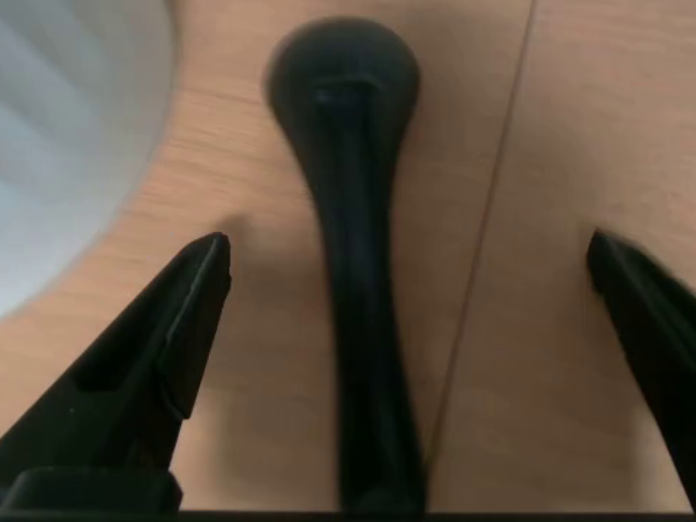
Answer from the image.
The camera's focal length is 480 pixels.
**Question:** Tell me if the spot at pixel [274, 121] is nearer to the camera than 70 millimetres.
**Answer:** no

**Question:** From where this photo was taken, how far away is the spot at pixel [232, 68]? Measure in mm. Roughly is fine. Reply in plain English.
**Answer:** 160 millimetres or so.

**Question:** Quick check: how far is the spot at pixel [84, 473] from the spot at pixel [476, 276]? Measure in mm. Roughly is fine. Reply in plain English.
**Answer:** Around 105 millimetres, point to point.

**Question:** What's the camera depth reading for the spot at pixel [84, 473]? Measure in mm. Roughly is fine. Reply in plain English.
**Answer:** Roughly 66 millimetres from the viewpoint.

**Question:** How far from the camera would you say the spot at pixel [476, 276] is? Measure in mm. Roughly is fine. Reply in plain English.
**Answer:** I'd say 137 millimetres.

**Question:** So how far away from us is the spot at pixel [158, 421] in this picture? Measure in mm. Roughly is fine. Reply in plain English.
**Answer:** Roughly 89 millimetres.

